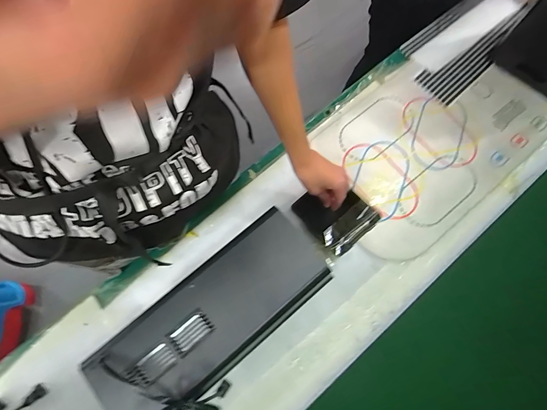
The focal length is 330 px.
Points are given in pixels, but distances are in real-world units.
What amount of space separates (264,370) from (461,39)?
104.3 centimetres

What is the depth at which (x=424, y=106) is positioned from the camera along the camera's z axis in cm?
77.0

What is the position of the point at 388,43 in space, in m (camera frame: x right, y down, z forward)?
(0.326, -0.455, 0.924)

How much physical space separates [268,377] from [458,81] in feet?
2.840

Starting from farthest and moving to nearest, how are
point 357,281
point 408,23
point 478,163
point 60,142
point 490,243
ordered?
1. point 490,243
2. point 408,23
3. point 478,163
4. point 357,281
5. point 60,142

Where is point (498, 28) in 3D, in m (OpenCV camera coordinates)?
(0.599, -0.469, 0.869)

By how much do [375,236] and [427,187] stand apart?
0.197 m

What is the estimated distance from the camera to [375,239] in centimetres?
68.0

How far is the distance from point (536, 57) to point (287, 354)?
0.861m

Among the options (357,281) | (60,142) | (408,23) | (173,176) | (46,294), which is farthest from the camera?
(46,294)

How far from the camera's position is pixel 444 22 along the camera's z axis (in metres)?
0.851

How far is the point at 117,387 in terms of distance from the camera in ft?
1.386

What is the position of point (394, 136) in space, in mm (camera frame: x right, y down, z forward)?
(273, -155, 740)

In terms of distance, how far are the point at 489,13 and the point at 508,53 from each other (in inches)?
5.69

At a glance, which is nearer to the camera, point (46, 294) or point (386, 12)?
point (386, 12)

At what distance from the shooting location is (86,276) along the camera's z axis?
152.5 cm

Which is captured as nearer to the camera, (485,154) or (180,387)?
(180,387)

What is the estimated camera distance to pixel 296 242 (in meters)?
0.490

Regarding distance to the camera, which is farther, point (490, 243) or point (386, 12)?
point (490, 243)

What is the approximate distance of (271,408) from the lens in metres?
0.584

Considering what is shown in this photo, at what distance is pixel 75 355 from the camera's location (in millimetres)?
611

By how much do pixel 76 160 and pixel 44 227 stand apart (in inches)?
6.35

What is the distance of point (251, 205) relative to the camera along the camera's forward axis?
70.1 cm
